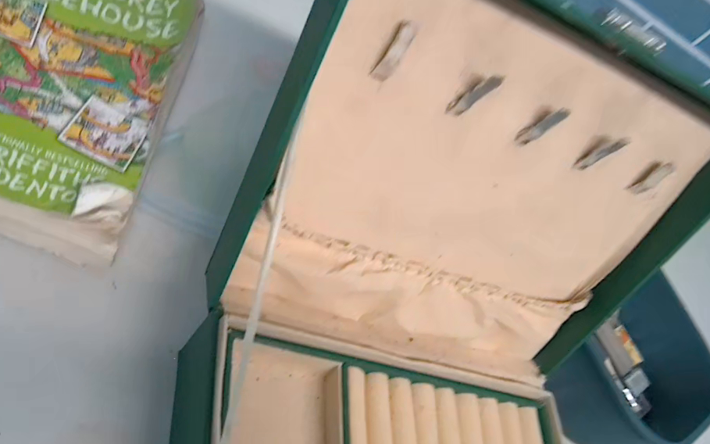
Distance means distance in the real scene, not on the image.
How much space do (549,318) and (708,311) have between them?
46.2cm

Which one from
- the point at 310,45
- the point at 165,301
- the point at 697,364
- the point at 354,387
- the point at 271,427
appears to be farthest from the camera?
the point at 697,364

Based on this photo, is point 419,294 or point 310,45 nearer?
point 310,45

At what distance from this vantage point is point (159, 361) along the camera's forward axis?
27.0 centimetres

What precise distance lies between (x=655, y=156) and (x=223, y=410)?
239 mm

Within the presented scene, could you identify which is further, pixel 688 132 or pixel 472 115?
pixel 688 132

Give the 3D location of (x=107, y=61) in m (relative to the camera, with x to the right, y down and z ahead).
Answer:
(-0.153, -0.090, 0.314)

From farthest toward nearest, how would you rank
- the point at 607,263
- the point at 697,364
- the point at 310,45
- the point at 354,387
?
1. the point at 697,364
2. the point at 607,263
3. the point at 354,387
4. the point at 310,45

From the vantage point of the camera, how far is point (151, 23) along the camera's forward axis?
0.348 metres

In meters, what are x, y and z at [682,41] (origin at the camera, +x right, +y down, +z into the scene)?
(0.354, -0.181, 0.662)

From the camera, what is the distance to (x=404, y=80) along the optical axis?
22.9 centimetres

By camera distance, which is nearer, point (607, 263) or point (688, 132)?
point (688, 132)

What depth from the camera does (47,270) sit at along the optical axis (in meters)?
0.260

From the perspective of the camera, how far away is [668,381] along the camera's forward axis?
0.479 metres

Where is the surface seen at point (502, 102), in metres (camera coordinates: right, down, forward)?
(0.062, -0.047, 0.247)

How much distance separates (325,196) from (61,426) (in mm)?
163

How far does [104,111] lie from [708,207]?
32.9cm

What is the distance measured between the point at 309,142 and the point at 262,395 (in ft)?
0.375

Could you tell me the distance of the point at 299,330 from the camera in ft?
0.834

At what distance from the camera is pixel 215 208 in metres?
0.340

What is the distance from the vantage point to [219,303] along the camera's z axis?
246 millimetres

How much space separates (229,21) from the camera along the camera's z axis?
0.444 meters

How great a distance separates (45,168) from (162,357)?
111 millimetres
